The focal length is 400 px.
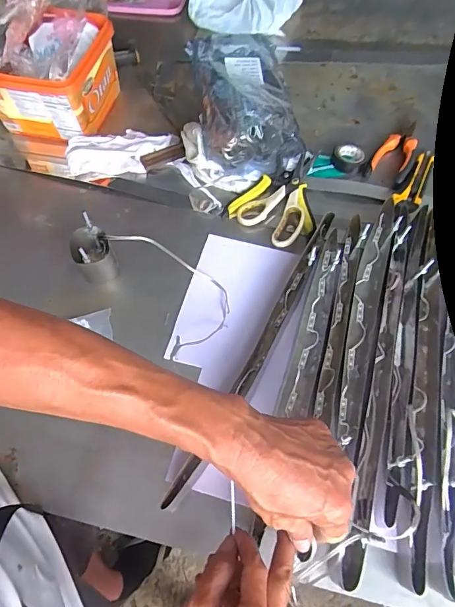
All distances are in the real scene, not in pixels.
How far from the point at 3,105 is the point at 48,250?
258 mm

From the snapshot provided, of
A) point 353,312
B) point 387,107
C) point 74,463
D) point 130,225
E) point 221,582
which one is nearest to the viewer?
point 221,582

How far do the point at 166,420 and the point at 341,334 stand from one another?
0.307 meters

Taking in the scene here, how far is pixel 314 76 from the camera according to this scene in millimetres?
743

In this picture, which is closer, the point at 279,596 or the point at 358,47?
the point at 279,596

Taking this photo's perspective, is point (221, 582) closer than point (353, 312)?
Yes

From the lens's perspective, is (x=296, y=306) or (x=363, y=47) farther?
(x=363, y=47)

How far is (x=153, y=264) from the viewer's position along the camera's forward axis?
55.8 centimetres

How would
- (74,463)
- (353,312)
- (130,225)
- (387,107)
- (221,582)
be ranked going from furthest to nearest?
(387,107) > (130,225) > (353,312) > (74,463) > (221,582)

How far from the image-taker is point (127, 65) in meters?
0.791

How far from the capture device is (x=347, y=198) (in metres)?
0.610

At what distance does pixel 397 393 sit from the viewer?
1.572 feet

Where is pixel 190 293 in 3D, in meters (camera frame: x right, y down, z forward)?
(-0.051, -0.014, 0.547)

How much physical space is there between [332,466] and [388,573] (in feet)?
0.687

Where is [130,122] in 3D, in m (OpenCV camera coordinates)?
(-0.178, -0.332, 0.732)

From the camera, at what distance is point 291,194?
60.1 cm

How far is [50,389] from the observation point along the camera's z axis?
0.265 m

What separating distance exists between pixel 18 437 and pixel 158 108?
1.934 feet

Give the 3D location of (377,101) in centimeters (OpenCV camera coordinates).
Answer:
(27.4, -36.9, 72.9)

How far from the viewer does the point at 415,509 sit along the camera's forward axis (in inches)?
15.23

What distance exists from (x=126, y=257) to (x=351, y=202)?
13.48 inches

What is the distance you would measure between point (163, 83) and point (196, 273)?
44.9 centimetres

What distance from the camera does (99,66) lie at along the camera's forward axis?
0.651 meters
